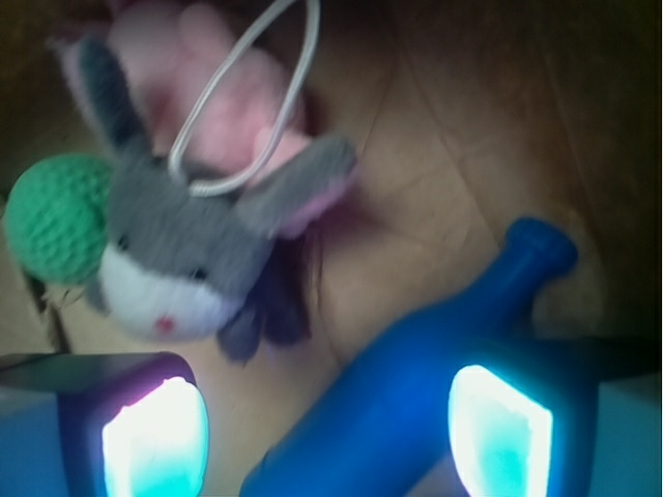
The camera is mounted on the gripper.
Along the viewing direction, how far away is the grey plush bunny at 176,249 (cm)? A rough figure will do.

It's roughly 9 cm from the lens.

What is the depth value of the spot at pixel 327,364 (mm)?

The spot at pixel 327,364 sits about 132 mm away.

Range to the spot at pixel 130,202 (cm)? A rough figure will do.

That's 9 cm.

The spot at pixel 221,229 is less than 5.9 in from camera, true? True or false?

True.

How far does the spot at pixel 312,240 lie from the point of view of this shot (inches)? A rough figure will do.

The camera is 5 in from the spot at pixel 312,240.

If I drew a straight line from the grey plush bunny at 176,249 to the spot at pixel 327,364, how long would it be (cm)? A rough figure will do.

Just about 7 cm.

